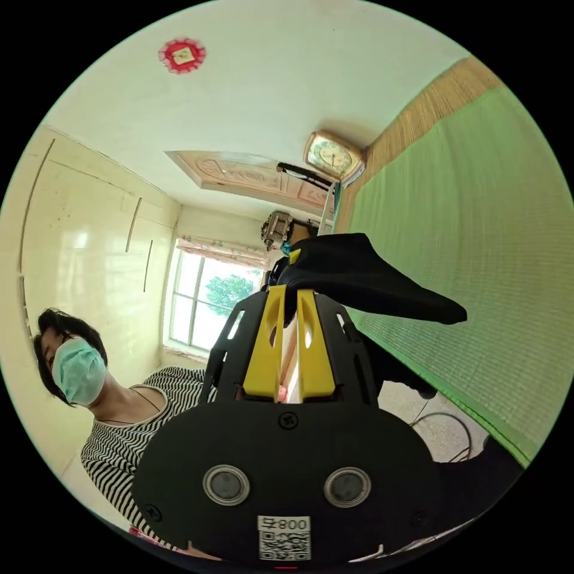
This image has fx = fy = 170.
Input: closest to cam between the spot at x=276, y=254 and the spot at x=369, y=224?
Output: The spot at x=369, y=224
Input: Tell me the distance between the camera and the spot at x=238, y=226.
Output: 326 cm
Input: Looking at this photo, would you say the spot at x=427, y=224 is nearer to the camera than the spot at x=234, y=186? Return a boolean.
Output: True
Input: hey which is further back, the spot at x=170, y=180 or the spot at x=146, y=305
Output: The spot at x=146, y=305
